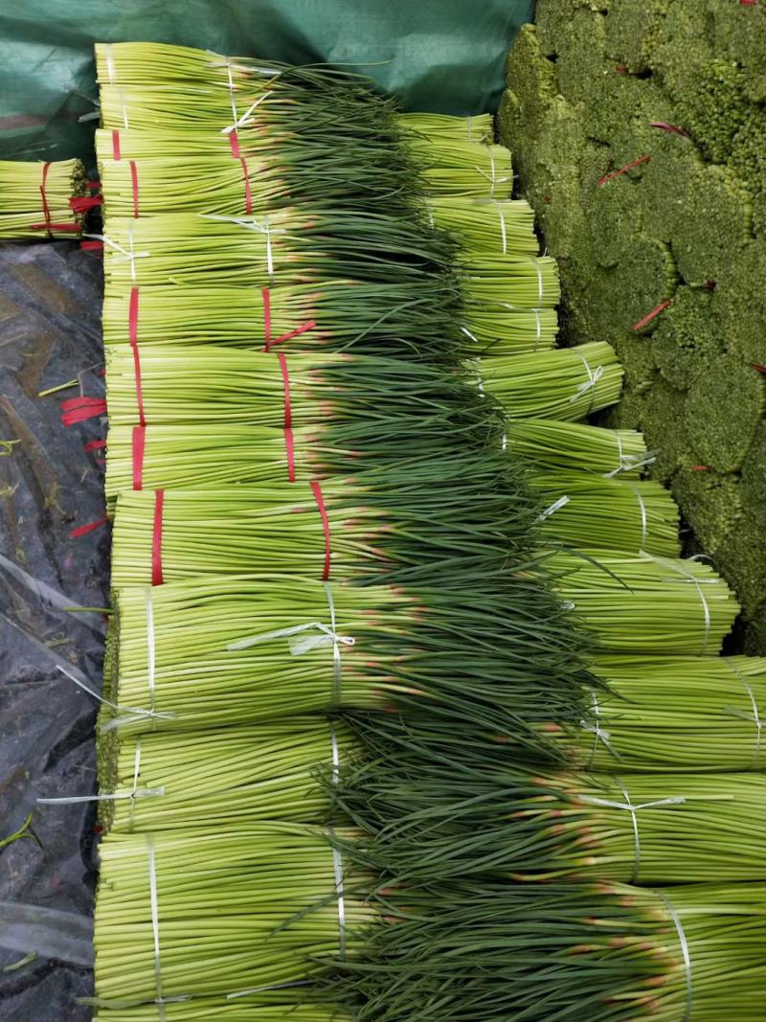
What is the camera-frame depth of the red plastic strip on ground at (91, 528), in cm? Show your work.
Edge pixels: (70, 536), (107, 520)
Physical size across the line of sight ≈ 11.1 cm
Size in the image = √((107 - 70)² + (536 - 520)²) = 40 px
Focal length ≈ 940 px
Depth = focal length · physical size / size in the image = 940 · 11.1 / 40 = 260.9 cm
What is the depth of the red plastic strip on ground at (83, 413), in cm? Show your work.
Edge pixels: (61, 416), (105, 403)
Physical size across the line of sight ≈ 12.9 cm
Size in the image = √((105 - 61)² + (416 - 403)²) = 46 px
Depth = focal length · physical size / size in the image = 940 · 12.9 / 46 = 263.6 cm
